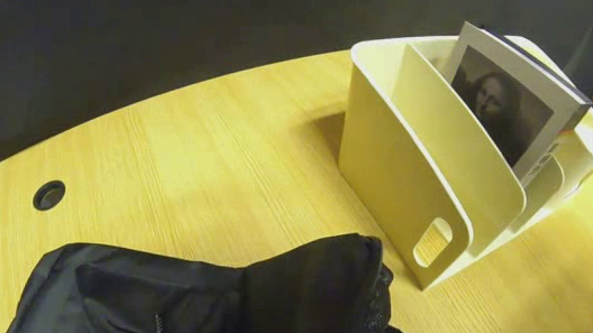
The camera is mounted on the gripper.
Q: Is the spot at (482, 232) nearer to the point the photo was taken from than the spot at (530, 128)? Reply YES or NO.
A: NO.
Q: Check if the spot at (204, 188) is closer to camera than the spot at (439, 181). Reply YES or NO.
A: NO.
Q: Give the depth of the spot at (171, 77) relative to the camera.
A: 21.7 inches.
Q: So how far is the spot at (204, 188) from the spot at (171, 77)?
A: 9.4 inches.
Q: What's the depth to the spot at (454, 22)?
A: 26.7 inches.
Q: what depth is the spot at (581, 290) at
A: 14.4 inches.
